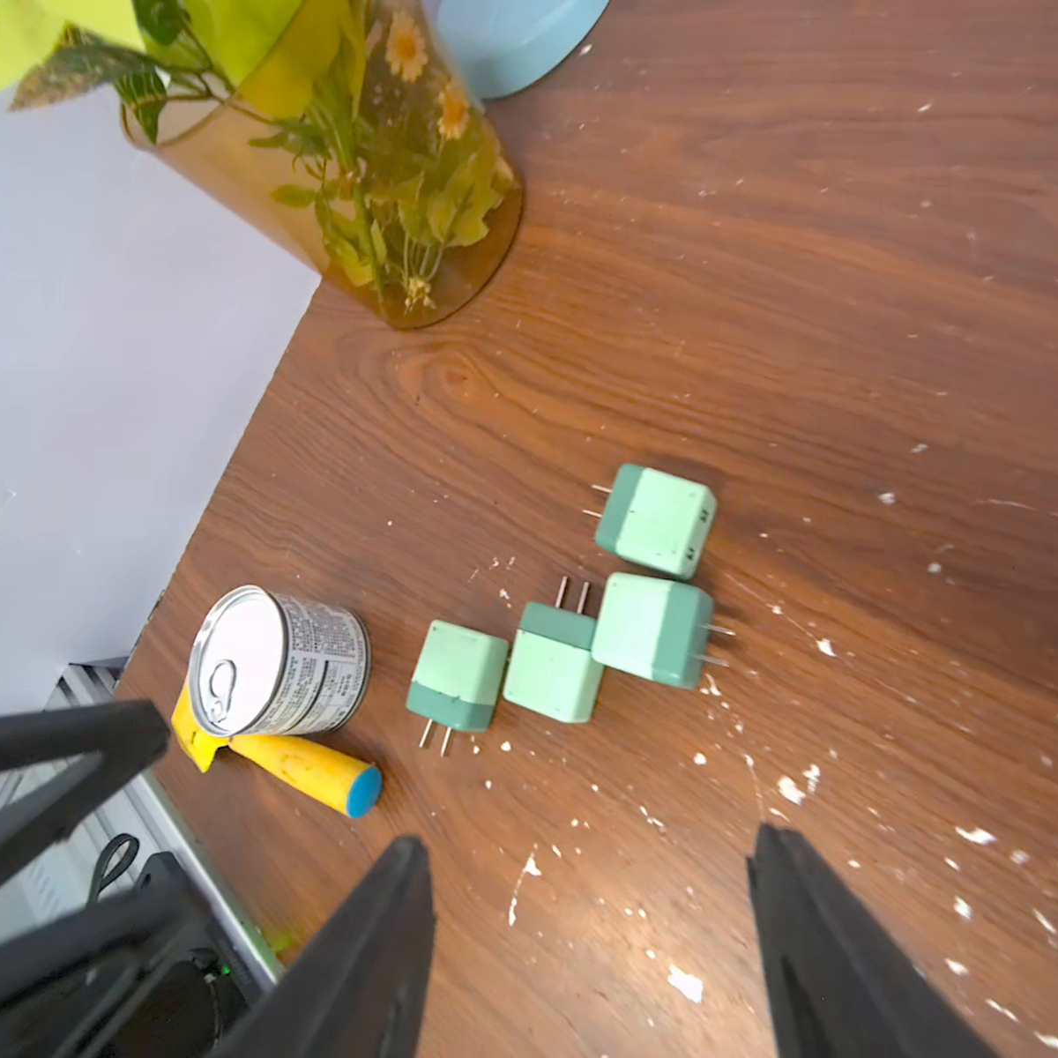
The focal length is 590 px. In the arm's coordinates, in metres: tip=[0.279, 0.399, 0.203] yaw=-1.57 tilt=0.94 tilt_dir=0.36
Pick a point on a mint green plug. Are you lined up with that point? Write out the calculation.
Mint green plug: at (654, 614)
Going straight down, the gripper lands at: (769, 828)
Gap right in the picture ≈ -0.036 m
Gap up in the picture ≈ 0.083 m
Picture right, in the arm's axes = (cos(yaw), sin(yaw)) = (cos(-1.57), sin(-1.57)) = (0.001, -1.000)
Picture up, in the arm's axes = (-sin(yaw), cos(yaw)) = (1.000, 0.001)
Move = gap right * picture right + gap up * picture up = -0.036 * (0.001, -1.000) + 0.083 * (1.000, 0.001) = (0.083, 0.036) m
Goal = tip + move = (0.279, 0.399) + (0.083, 0.036) = (0.362, 0.435) m
Distance to move = sqrt(0.083^2 + 0.036^2) = 0.090 m
Lined up (within 0.02 m)? 0.090 >= 0.02, so no
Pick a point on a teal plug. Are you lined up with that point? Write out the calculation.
Teal plug: at (460, 666)
Going straight down, the gripper lands at: (769, 828)
Gap right in the picture ≈ -0.144 m
Gap up in the picture ≈ 0.069 m
Picture right, in the arm's axes = (cos(yaw), sin(yaw)) = (cos(-1.57), sin(-1.57)) = (0.001, -1.000)
Picture up, in the arm's axes = (-sin(yaw), cos(yaw)) = (1.000, 0.001)
Move = gap right * picture right + gap up * picture up = -0.144 * (0.001, -1.000) + 0.069 * (1.000, 0.001) = (0.069, 0.144) m
Goal = tip + move = (0.279, 0.399) + (0.069, 0.144) = (0.348, 0.543) m
Distance to move = sqrt(0.069^2 + 0.144^2) = 0.160 m
Lined up (within 0.02 m)? 0.160 >= 0.02, so no
